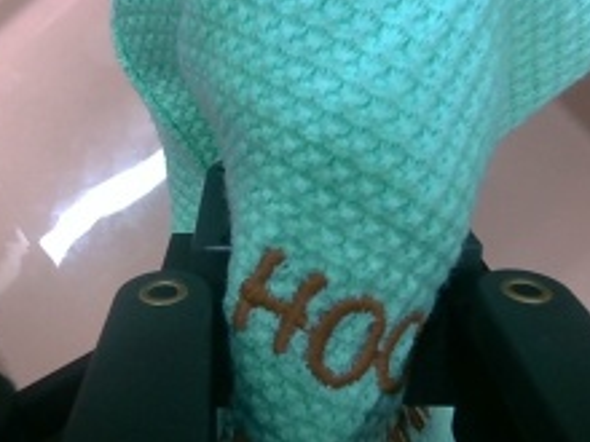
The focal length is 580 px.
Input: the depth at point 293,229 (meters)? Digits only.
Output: 0.072
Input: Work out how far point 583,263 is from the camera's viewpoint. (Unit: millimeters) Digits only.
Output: 162
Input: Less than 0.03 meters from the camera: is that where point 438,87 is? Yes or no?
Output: no
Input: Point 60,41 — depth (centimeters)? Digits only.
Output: 17.8
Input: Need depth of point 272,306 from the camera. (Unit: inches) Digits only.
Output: 2.9
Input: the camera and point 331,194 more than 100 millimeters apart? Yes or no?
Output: no
